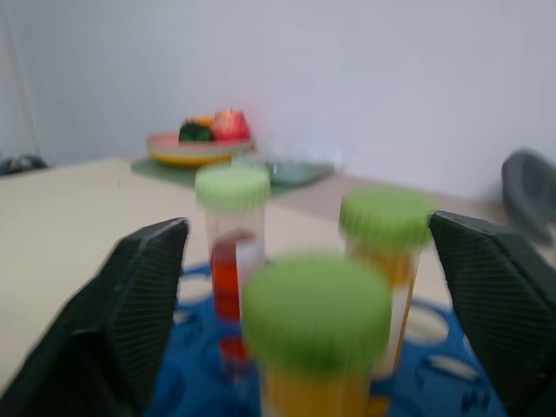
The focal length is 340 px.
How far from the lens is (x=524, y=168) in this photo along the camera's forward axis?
0.40m

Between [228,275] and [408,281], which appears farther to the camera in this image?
[228,275]

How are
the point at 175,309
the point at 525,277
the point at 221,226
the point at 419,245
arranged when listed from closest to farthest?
the point at 525,277 → the point at 175,309 → the point at 419,245 → the point at 221,226

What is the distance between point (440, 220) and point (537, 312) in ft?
0.12

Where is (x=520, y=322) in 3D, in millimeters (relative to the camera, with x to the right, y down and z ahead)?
(45, 21, 62)

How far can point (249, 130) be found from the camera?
69.6 centimetres

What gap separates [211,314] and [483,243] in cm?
13.5

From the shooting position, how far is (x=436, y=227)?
0.303 feet

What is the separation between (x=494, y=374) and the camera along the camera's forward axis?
6.8 centimetres

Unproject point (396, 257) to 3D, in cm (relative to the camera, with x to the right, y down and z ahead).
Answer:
(4.2, 1.7, 11.6)

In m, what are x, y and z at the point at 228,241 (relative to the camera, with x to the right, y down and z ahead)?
(-0.020, 0.015, 0.155)

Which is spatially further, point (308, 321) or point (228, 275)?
point (228, 275)

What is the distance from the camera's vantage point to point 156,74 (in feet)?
2.58

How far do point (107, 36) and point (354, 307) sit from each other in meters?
0.96

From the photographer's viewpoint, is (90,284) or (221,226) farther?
(221,226)

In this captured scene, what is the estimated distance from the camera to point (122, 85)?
835 mm

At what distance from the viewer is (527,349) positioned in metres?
0.06

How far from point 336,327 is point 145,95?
85.9cm

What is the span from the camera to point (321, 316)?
71 millimetres

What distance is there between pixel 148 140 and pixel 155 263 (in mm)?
662

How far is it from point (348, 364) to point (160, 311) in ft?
0.13

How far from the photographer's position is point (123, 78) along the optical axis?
829mm

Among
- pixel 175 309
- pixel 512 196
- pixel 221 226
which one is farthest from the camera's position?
pixel 512 196
